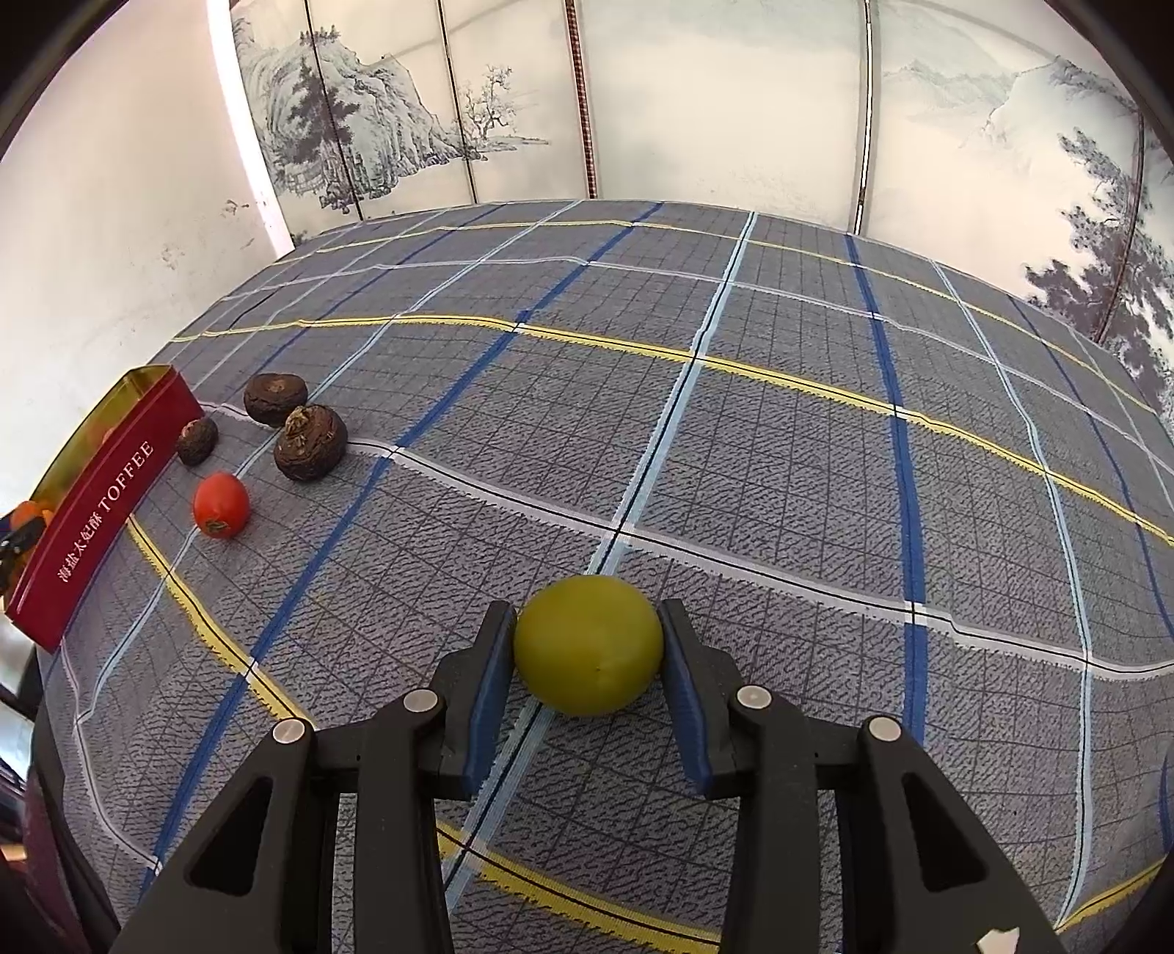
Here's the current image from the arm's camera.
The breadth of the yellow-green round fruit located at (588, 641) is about 4 cm.
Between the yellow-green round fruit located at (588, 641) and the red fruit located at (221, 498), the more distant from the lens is the red fruit.
